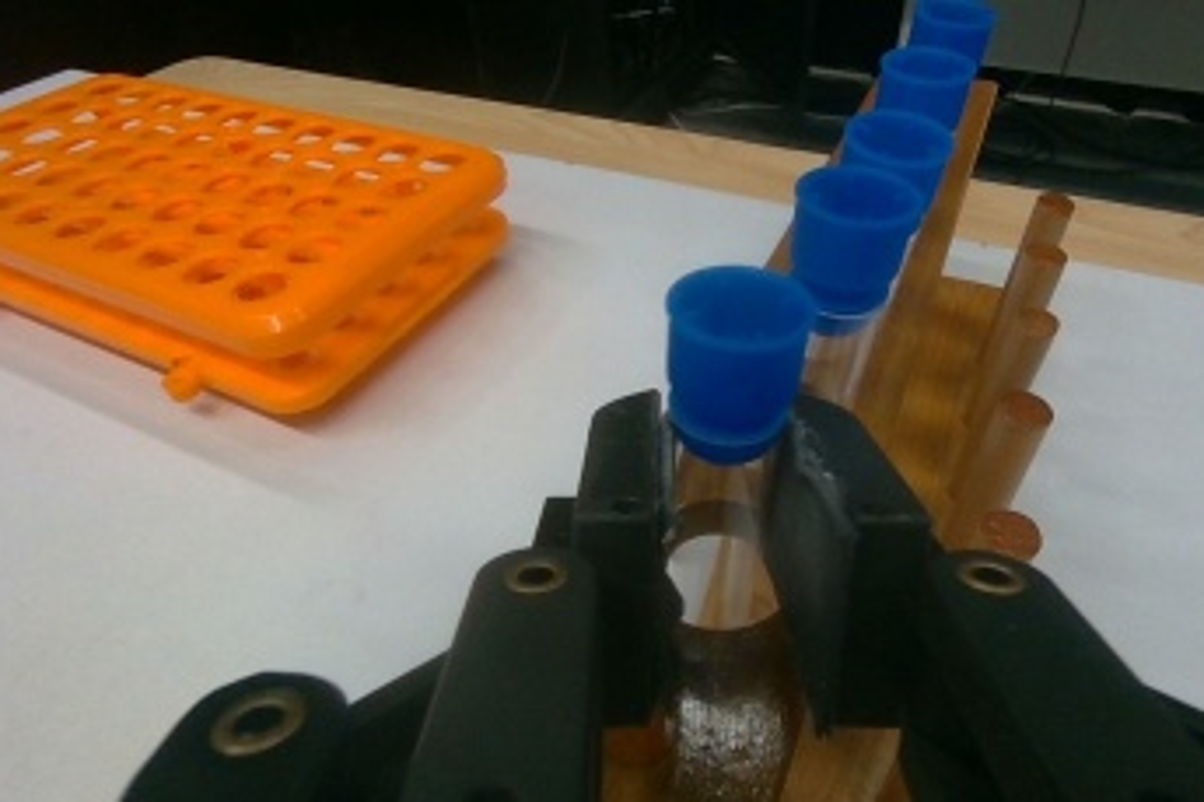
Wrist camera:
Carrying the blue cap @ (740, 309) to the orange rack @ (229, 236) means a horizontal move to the left in the frame.
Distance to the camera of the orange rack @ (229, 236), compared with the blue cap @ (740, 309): farther.
